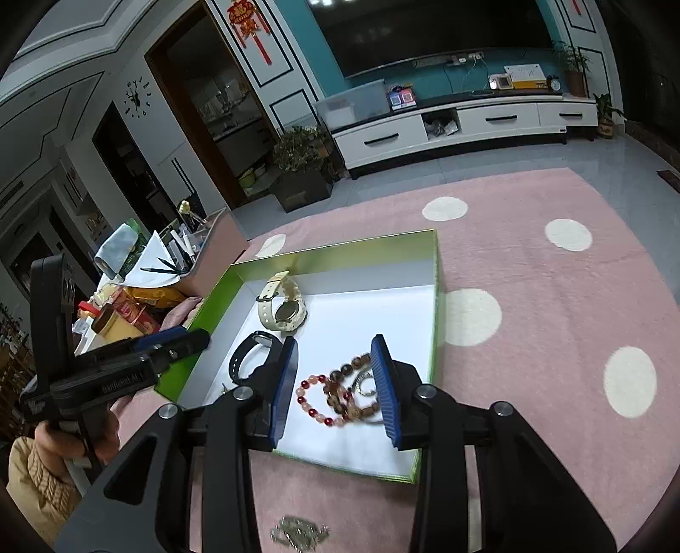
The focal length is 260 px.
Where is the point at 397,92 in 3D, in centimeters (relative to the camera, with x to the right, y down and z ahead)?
(39.9, -120.1, 136.5)

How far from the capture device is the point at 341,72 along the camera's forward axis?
148.6 centimetres

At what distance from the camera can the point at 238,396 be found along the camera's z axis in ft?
0.24

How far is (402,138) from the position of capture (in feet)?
4.89

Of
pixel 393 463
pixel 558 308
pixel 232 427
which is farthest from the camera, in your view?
pixel 558 308

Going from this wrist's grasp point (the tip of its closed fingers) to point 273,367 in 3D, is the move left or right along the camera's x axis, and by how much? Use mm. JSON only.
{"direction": "left", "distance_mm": 25}

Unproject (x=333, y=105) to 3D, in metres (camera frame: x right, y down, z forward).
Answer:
(-0.017, -1.110, 1.445)

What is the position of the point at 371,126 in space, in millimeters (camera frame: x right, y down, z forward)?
(226, -963, 1472)

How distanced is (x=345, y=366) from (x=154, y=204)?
425.9 centimetres

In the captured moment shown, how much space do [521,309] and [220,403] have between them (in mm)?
255

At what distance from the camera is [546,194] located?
294 mm

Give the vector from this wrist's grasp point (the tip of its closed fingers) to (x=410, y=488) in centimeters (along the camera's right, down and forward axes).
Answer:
(5.4, 12.0, 1.1)

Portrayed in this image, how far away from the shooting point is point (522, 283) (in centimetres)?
22.4

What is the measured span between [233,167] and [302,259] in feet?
10.06

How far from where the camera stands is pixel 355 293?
31.3 cm

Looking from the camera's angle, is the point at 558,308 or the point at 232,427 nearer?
the point at 232,427

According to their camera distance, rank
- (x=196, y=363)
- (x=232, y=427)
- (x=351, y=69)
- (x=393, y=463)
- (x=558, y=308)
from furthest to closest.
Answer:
1. (x=351, y=69)
2. (x=196, y=363)
3. (x=558, y=308)
4. (x=393, y=463)
5. (x=232, y=427)

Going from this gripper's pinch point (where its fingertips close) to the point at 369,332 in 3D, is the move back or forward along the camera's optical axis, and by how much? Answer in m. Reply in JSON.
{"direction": "forward", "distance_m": 0.137}

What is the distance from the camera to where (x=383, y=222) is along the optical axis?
16.08 inches

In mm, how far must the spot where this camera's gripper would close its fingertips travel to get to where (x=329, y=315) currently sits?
177

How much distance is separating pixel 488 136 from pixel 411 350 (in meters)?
1.73

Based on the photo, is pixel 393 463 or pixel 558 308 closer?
pixel 393 463

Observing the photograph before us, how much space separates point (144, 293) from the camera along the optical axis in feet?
1.38

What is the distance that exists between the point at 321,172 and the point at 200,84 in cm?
323.2

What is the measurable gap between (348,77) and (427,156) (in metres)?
0.81

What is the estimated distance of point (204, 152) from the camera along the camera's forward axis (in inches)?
86.64

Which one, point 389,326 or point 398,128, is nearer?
point 389,326
